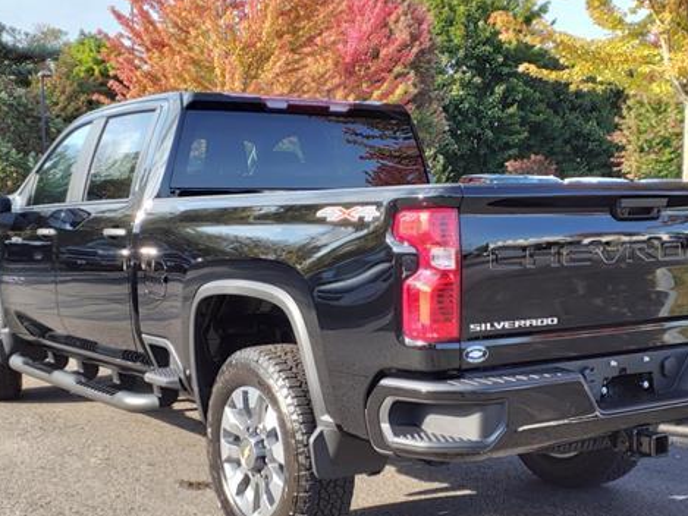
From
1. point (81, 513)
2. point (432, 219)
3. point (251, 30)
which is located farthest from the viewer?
point (251, 30)

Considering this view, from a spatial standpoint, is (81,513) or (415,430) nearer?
(415,430)

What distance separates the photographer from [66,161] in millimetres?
5870

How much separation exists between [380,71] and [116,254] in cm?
1612

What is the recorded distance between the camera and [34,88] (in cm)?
3993

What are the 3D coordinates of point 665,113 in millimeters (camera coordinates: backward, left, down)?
(-26463, -9336, -4196)

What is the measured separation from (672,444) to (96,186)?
376cm

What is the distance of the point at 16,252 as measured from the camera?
5.99 m

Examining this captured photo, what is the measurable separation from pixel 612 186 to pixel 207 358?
2.00 meters

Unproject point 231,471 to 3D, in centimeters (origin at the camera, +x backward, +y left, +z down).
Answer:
(-396, 49, 93)

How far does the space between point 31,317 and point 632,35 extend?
29.3 feet

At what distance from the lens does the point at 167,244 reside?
4.36 metres

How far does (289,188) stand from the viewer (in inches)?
199

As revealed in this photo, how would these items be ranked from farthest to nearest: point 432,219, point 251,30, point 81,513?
1. point 251,30
2. point 81,513
3. point 432,219

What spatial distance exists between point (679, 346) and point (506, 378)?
939 mm

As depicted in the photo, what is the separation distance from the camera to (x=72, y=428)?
5.94 metres

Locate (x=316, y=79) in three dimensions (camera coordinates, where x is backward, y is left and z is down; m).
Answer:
(-16.10, 0.48, -3.11)

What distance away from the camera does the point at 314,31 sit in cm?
1554

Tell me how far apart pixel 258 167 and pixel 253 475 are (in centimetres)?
183

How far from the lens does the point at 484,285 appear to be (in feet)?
10.2

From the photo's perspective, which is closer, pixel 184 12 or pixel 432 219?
pixel 432 219

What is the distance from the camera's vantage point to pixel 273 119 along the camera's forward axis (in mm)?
5077

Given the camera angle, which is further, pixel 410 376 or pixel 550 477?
pixel 550 477
